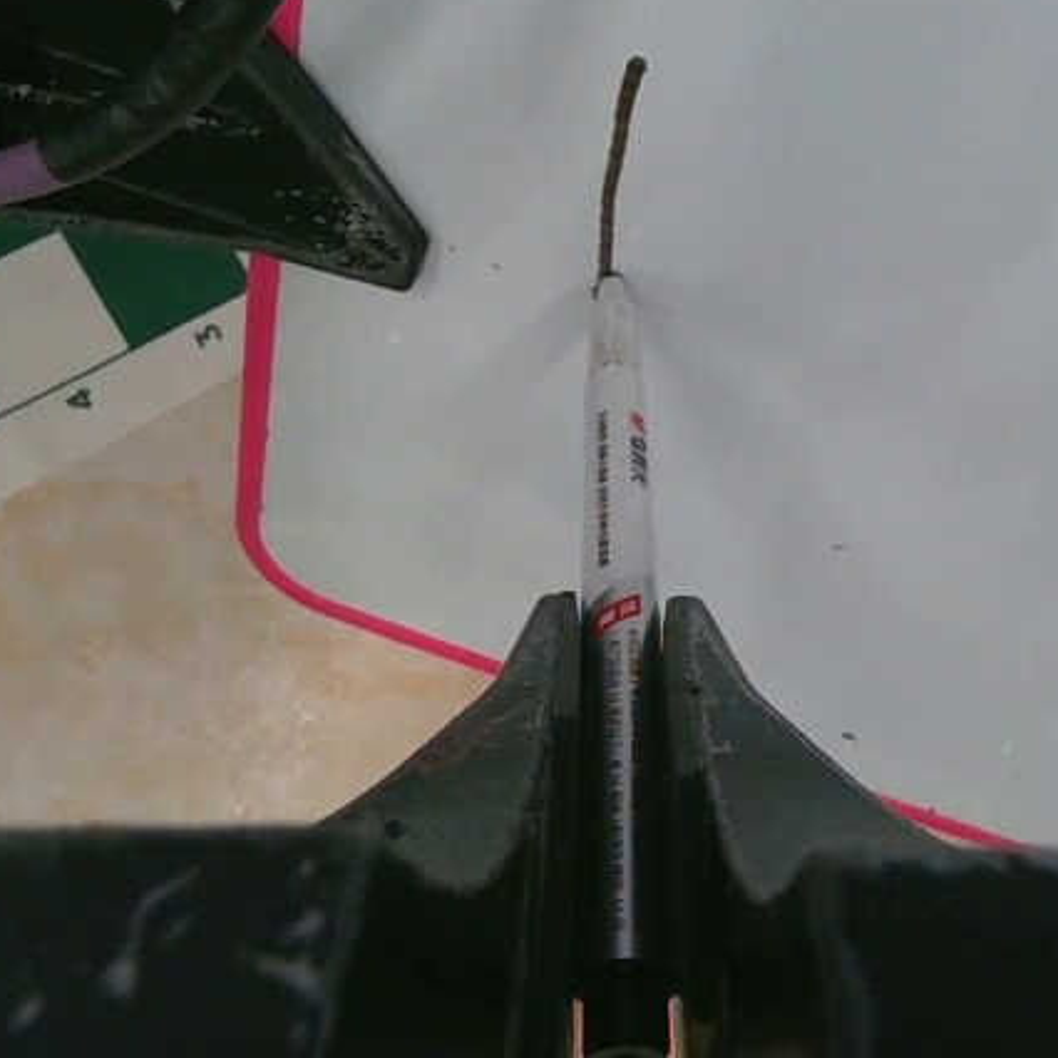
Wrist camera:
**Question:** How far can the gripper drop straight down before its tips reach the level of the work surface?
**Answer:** Approximately 15.4 cm.

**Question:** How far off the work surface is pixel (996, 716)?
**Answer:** Approximately 6.0 cm.

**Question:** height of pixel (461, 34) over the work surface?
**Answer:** Approximately 13.5 cm.

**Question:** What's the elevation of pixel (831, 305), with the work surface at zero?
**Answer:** Approximately 12.0 cm.

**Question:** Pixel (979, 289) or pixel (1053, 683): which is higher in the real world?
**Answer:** Pixel (979, 289).

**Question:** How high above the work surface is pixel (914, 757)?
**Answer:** Approximately 4.3 cm.

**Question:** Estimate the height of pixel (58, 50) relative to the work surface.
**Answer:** Approximately 12.4 cm.

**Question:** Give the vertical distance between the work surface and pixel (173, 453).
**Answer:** Approximately 0.0 cm.

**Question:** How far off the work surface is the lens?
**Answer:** Approximately 30.2 cm.

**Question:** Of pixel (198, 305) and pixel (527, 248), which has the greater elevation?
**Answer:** Pixel (527, 248).

